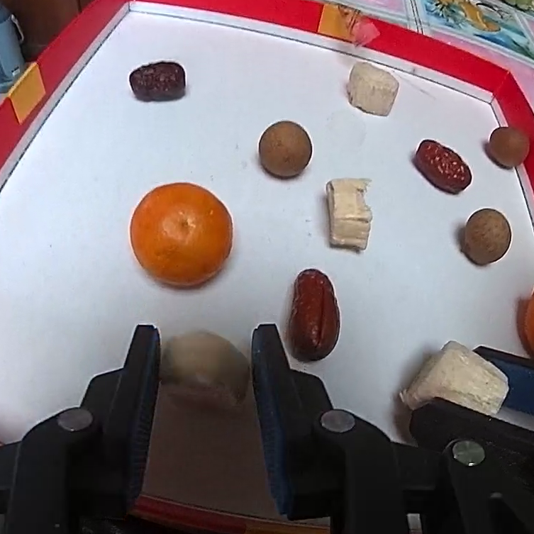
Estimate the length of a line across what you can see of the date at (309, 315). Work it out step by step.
Real span ≈ 1.6 cm
Edge pixels: (289, 312), (340, 320)
Span in pixels = √((340 - 289)² + (320 - 312)²) = 52 px
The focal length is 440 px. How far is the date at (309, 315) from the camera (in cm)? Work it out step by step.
Distance from the camera = focal length × real span / span in pixels = 440 × 1.6 / 52 = 13.5 cm
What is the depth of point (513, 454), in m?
0.08
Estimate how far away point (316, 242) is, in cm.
16.1
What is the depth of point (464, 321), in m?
0.14
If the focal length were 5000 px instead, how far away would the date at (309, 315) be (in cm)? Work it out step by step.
Distance from the camera = focal length × real span / span in pixels = 5000 × 1.6 / 52 = 153.8 cm
